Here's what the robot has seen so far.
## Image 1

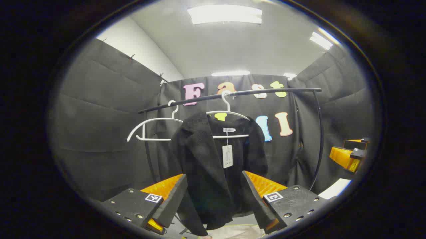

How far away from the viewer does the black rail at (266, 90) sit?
~40.1 centimeters.

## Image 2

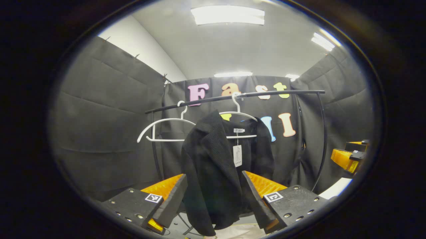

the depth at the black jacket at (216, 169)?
~26.7 centimeters.

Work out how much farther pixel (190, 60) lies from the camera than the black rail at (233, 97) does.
~205.1 centimeters.

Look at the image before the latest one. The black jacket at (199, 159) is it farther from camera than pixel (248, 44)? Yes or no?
No.

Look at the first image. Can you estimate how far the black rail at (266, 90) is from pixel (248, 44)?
~231.5 centimeters.

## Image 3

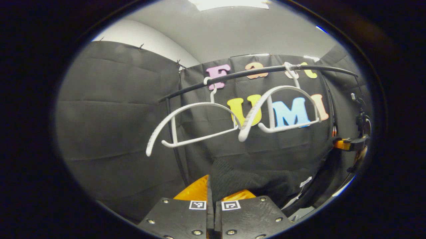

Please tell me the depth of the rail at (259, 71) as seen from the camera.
~24.9 centimeters.

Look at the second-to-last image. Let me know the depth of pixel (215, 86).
~136.7 centimeters.

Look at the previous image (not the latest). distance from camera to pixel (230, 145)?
~37.7 centimeters.

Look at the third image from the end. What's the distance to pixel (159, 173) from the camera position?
~97.6 centimeters.

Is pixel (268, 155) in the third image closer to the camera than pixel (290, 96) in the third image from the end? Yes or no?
Yes.

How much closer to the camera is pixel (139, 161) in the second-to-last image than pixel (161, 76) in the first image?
66.5 centimeters.

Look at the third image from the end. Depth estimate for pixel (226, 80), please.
~138.0 centimeters.

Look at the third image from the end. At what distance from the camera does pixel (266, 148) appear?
~92.7 centimeters.

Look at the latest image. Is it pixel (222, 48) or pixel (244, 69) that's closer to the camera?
Pixel (244, 69).

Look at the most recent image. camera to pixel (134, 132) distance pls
~62.0 centimeters.

